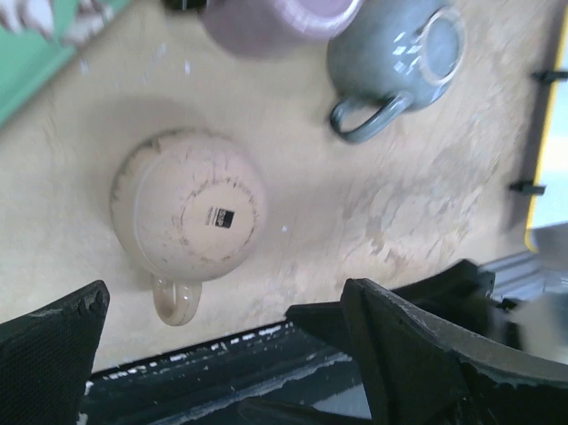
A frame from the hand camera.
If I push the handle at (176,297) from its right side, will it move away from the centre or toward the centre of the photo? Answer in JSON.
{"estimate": "away from the centre"}
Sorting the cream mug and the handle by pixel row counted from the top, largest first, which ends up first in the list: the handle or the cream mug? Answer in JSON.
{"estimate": "the handle"}
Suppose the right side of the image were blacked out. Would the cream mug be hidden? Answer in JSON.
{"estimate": "no"}
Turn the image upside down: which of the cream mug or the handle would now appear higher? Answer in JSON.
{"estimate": "the handle"}
